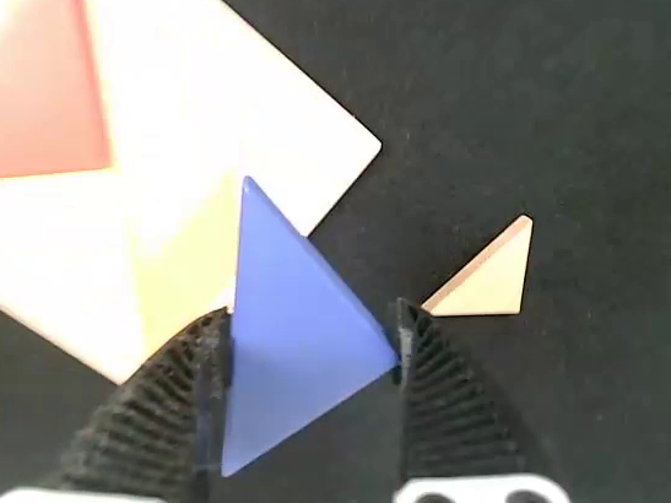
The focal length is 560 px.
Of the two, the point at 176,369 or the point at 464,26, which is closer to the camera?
the point at 176,369

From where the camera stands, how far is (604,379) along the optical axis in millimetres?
240

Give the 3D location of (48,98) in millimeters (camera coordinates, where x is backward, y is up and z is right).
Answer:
(-166, 47, -87)

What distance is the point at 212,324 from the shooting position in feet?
0.401

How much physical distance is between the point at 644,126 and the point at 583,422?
0.125m

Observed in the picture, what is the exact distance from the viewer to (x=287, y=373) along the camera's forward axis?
126mm

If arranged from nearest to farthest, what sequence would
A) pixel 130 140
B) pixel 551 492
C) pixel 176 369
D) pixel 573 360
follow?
pixel 551 492 → pixel 176 369 → pixel 130 140 → pixel 573 360

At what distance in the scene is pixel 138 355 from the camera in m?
0.200

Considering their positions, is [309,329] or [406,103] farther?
[406,103]

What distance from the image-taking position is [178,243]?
189 mm

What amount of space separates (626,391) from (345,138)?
0.165 metres

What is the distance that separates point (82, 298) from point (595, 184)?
18.8 centimetres

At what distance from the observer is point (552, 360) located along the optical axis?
231 mm

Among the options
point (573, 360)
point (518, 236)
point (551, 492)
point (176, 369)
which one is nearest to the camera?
point (551, 492)

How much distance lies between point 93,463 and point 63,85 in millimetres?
126

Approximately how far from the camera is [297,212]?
192mm

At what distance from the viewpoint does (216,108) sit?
17.8 centimetres

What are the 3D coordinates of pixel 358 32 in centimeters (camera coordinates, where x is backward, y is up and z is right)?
(-17.8, 7.0, 0.7)

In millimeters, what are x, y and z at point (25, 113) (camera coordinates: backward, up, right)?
(-166, 42, -94)

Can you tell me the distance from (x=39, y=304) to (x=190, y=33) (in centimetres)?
10.4

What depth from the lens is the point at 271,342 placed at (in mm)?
124

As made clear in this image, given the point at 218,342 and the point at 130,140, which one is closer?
the point at 218,342

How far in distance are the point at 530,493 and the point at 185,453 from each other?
0.168 ft
